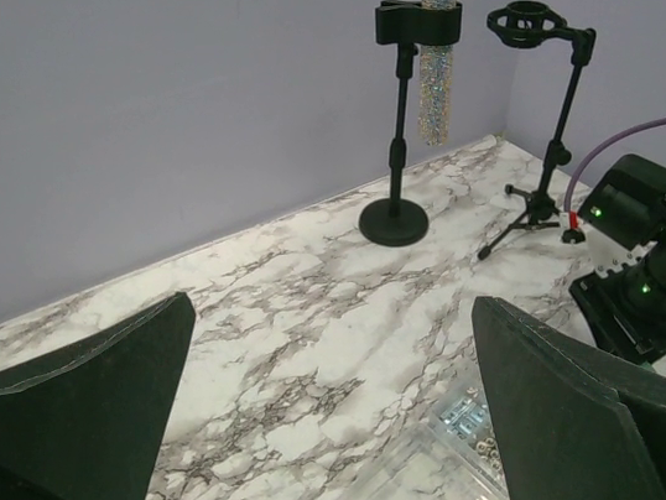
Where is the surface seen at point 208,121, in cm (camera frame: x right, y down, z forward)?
(-16.6, -17.2, 65.6)

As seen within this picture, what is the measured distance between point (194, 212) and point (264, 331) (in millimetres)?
220

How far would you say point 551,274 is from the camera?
677 millimetres

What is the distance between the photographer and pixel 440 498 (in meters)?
0.46

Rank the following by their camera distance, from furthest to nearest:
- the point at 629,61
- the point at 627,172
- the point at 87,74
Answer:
the point at 629,61 > the point at 87,74 > the point at 627,172

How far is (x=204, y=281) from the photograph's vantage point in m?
0.69

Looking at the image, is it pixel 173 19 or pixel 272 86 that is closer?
pixel 173 19

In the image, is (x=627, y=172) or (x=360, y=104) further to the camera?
(x=360, y=104)

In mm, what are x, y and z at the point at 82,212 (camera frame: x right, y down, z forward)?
(-321, -49, 633)

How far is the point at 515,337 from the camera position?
0.11 metres

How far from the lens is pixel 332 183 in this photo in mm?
833

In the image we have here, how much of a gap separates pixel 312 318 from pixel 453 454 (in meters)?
0.24

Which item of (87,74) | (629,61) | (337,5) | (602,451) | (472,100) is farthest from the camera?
(472,100)

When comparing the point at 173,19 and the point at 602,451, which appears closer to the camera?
the point at 602,451

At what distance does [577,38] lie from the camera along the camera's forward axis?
0.54 metres

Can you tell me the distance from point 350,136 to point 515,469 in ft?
2.39

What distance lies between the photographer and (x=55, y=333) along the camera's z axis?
63.3cm

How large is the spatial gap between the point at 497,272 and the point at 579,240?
0.17 meters

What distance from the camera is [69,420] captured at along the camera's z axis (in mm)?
88

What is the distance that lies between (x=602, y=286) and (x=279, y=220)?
483mm

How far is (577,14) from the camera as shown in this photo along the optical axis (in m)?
0.78

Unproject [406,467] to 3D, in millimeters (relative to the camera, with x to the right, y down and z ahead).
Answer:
(74, 218, 482)

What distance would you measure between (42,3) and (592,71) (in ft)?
2.58
